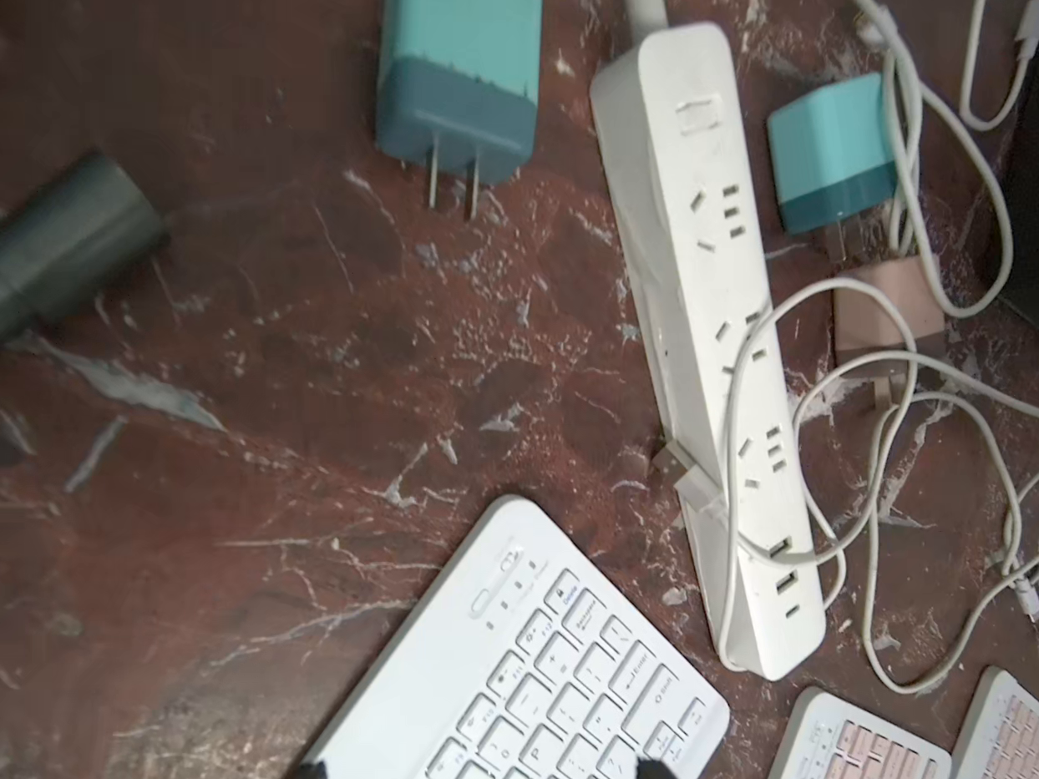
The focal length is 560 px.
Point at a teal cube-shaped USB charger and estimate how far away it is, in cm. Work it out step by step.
Position in the image: (459, 46)
Edges: (379, 69), (538, 77)
Size in the image = √((538 − 379)² + (77 − 69)²) = 159 px
Real size ≈ 4.3 cm
Depth = focal length × real size / size in the image = 560 × 4.3 / 159 = 15.1 cm
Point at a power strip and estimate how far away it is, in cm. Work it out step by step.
Position in the image: (666, 105)
Edges: (654, 32), (761, 674)
Size in the image = √((761 − 654)² + (674 − 32)²) = 651 px
Real size ≈ 21.9 cm
Depth = focal length × real size / size in the image = 560 × 21.9 / 651 = 18.8 cm
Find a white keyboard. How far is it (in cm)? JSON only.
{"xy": [526, 686], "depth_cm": 20.0}
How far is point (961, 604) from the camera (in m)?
0.331
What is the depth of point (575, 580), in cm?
20.5
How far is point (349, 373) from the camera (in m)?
0.168
